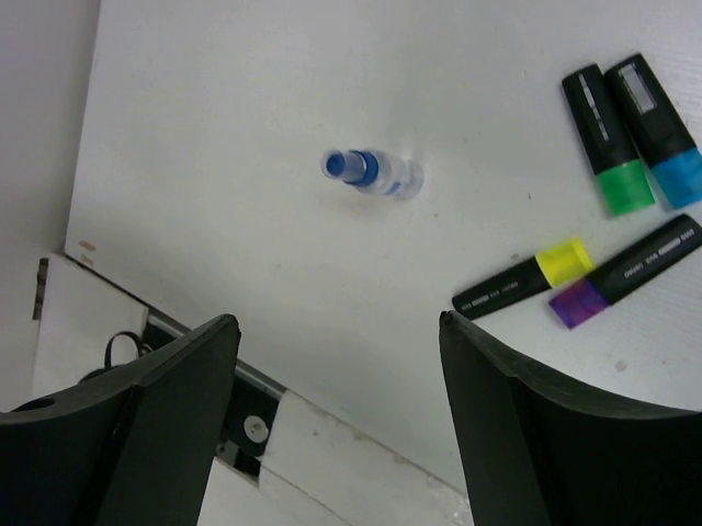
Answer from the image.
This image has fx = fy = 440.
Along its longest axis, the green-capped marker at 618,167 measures 4 inches.
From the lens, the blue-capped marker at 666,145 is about 11 inches away.
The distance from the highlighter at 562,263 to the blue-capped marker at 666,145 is 4 inches.
